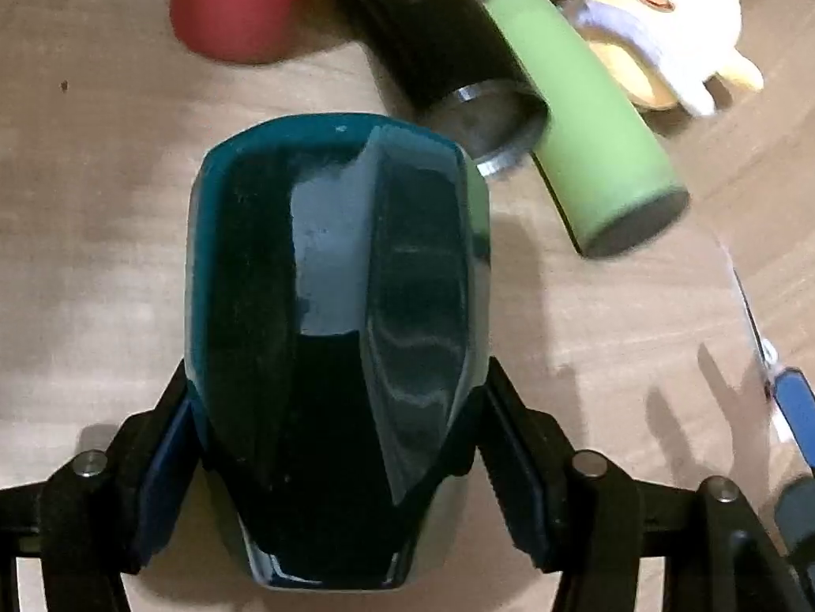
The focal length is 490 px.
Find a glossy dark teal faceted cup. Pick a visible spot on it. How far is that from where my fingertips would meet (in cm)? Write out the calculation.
Where the fingertips would meet: pixel (340, 373), depth ≈ 13.1 cm
Glossy dark teal faceted cup: pixel (334, 336), depth ≈ 8.3 cm
Forward = object depth - fingertip depth = 8.3 - 13.1 = -4.8 cm
Right of the fingertips ≈ -0.1 cm
Down from the fingertips ≈ -1.9 cm
Straight-line distance = √(forward² + right² + down²) = √((-4.8)² + (-0.1)² + (-1.9)²) = 5.2 cm
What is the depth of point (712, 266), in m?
0.33
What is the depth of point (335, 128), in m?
0.09
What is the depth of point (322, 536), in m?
0.08
